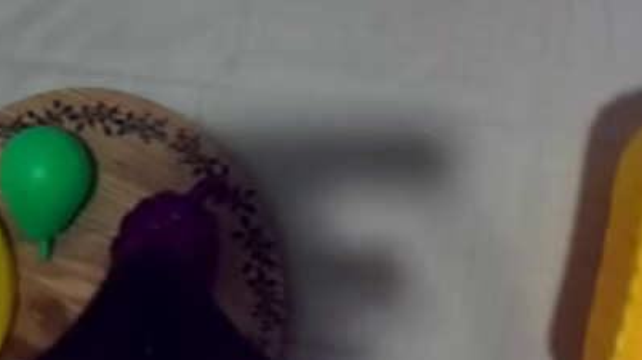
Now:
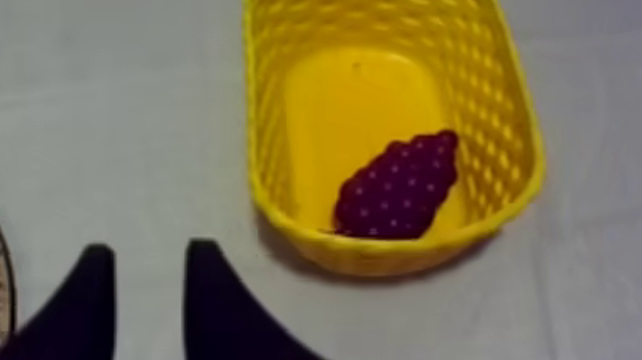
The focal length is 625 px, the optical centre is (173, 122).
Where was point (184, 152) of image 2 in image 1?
[506, 228]
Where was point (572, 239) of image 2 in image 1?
out of view
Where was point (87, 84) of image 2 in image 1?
[411, 103]
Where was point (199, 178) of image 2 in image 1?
[514, 263]
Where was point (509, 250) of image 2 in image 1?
out of view
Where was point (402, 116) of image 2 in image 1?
out of view
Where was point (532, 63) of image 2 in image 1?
out of view
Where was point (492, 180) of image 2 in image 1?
out of view
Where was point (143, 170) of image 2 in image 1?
[460, 238]
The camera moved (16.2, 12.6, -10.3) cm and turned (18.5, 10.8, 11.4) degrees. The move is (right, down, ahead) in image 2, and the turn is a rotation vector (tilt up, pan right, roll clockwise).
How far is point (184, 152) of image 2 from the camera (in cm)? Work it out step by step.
In image 1: (506, 228)
Lens distortion: too large to triangulate
Estimated depth ≈ 46.8 cm
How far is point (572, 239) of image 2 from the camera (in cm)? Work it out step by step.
In image 1: out of view, so can't triangulate
Estimated depth ≈ 38.2 cm
